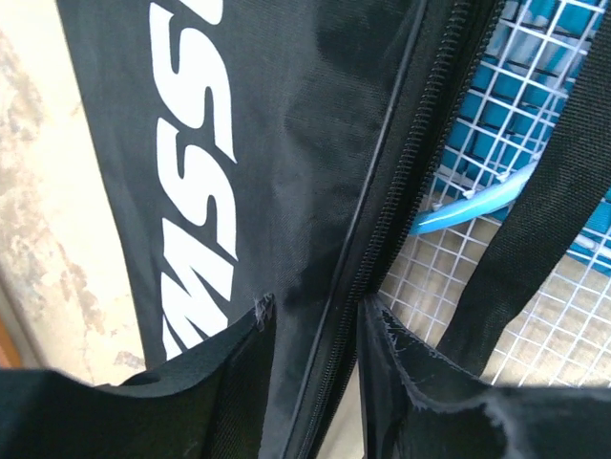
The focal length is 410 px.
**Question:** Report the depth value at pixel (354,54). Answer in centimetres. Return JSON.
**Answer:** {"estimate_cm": 11.9}

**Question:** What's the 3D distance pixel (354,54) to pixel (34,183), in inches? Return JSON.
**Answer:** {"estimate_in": 10.3}

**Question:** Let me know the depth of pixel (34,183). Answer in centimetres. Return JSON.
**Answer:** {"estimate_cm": 29.3}

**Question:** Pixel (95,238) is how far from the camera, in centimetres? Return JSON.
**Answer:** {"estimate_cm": 27.9}

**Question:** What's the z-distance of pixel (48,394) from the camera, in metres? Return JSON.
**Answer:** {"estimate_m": 0.035}

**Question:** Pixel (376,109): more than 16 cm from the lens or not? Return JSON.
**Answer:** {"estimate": false}

